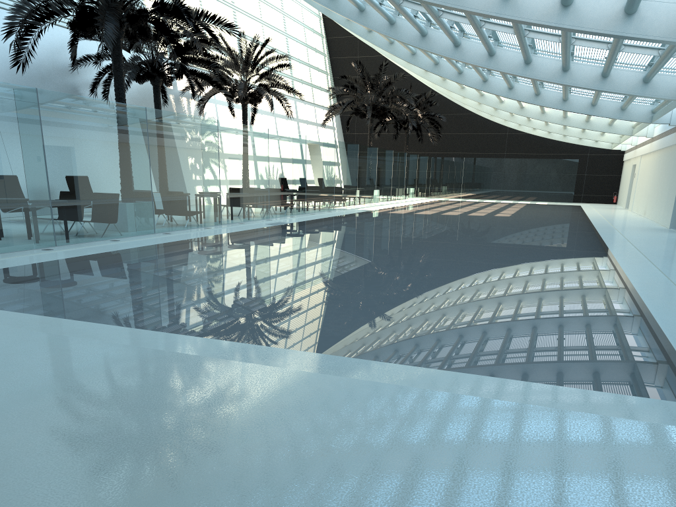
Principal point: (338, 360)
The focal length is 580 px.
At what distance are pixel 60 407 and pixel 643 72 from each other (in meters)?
15.7

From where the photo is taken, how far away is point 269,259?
10003mm

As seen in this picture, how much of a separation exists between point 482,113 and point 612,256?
29.9 metres

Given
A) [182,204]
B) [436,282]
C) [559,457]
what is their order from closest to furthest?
1. [559,457]
2. [436,282]
3. [182,204]

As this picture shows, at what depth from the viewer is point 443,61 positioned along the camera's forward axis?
2098 cm

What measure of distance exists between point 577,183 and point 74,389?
39413mm

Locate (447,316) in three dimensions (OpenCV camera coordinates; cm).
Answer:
(118, -47, 620)

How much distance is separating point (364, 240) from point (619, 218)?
1430 centimetres

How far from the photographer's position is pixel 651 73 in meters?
12.9

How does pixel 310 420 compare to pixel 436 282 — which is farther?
pixel 436 282

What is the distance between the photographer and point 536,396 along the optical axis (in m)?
3.93

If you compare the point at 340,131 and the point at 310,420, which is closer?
the point at 310,420

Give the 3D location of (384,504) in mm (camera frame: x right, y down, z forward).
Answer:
(206, 636, 2542)

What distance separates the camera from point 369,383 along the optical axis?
401 centimetres

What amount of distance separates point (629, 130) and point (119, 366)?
2678 centimetres

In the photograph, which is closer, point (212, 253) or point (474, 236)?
point (212, 253)

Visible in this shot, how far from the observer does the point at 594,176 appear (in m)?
36.8

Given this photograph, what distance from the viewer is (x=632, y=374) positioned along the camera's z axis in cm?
448

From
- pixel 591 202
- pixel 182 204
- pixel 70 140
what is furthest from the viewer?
pixel 591 202

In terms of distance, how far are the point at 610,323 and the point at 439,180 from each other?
35.1 meters

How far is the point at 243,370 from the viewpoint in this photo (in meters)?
4.21

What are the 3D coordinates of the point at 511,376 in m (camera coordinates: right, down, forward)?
(1.31, 0.12, 4.37)

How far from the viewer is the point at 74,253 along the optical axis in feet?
32.9
